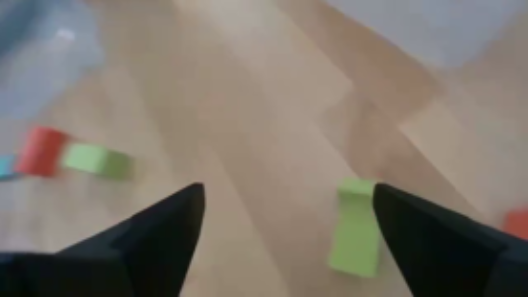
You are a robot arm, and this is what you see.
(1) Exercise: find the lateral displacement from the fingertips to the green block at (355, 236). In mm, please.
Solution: right: 53
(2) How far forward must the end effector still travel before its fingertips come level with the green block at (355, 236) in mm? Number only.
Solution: 53
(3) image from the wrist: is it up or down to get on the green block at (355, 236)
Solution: down
